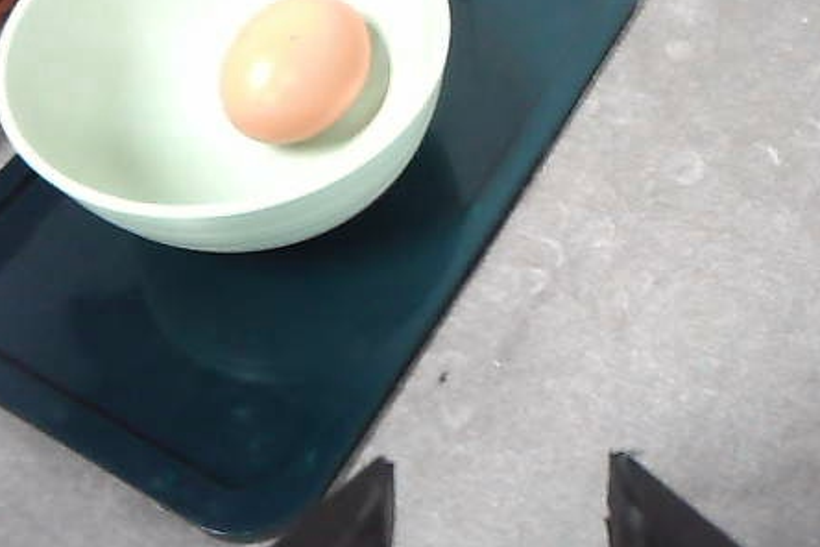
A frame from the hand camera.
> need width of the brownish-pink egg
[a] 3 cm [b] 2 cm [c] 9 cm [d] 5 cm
d
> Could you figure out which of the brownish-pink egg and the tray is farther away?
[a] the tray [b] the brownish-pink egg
a
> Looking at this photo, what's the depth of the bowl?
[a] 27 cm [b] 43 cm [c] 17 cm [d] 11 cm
a
